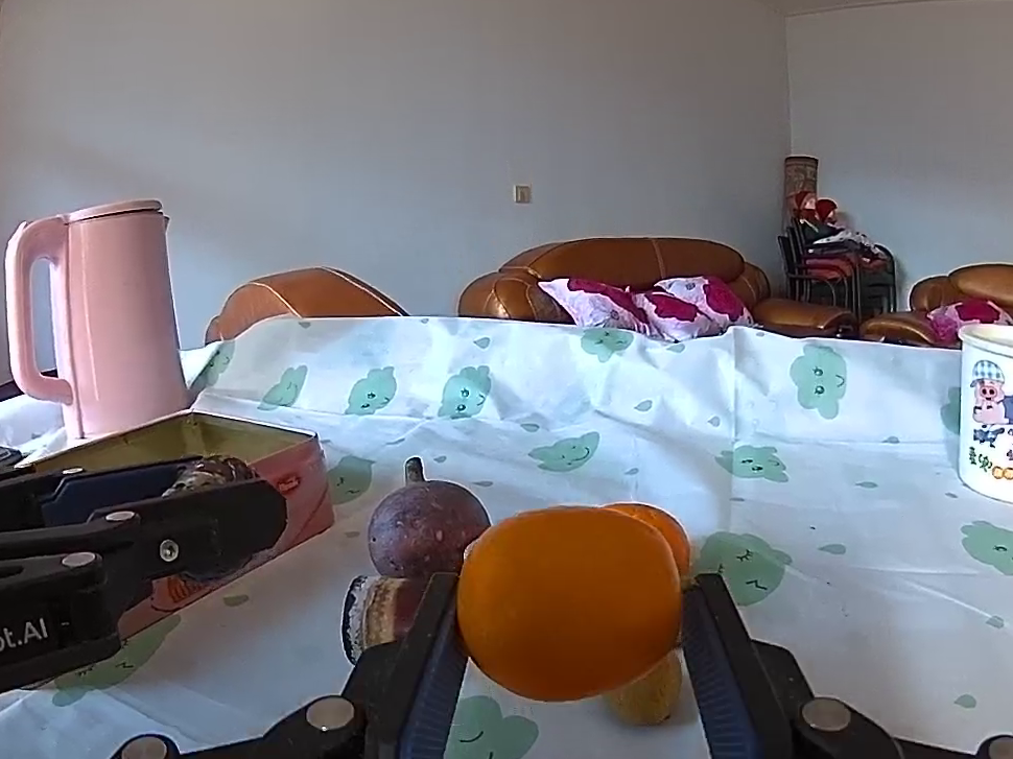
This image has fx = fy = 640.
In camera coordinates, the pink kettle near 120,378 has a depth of 19 inches.
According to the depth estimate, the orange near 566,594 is 4 inches from the camera.
